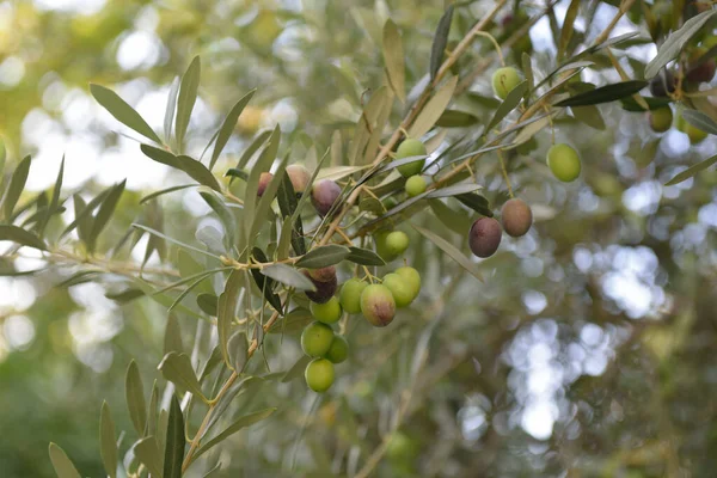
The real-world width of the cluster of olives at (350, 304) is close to 0.04 m.
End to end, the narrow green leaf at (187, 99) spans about 0.05 m.
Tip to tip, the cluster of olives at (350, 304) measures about 0.07 m.
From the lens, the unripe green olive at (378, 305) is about 0.49 m away.
